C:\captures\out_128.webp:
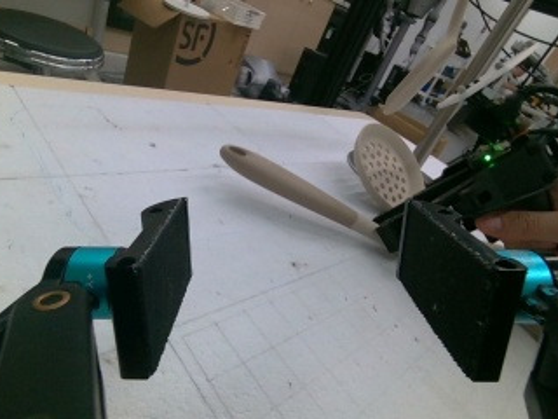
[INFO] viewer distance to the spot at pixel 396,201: 0.398 metres
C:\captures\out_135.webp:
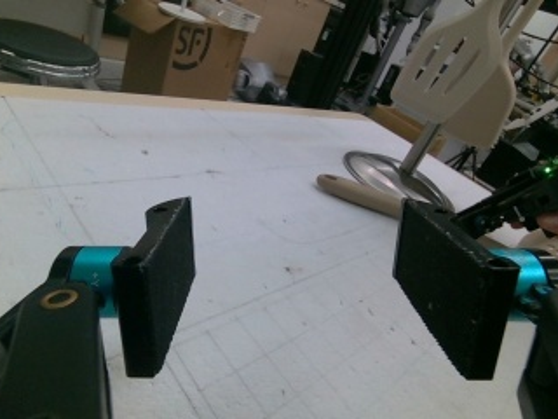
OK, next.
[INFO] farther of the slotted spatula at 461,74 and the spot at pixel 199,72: the spot at pixel 199,72
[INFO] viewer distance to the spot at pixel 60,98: 0.328 metres
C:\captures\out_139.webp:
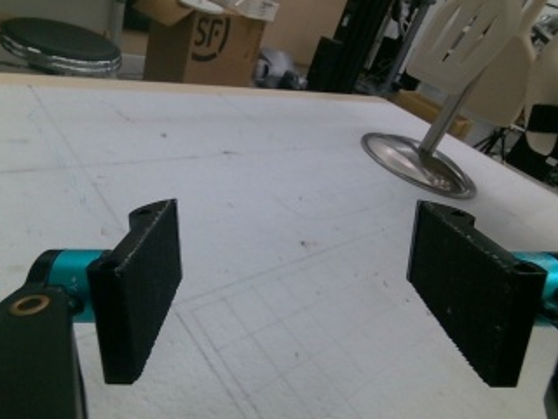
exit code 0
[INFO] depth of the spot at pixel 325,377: 0.177 metres
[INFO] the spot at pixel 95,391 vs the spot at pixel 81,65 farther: the spot at pixel 81,65
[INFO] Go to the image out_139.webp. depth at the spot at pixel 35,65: 0.970 metres
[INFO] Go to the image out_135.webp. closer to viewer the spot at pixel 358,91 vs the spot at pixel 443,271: the spot at pixel 443,271
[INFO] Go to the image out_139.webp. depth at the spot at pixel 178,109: 0.373 metres
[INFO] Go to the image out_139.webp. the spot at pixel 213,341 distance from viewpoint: 0.172 metres
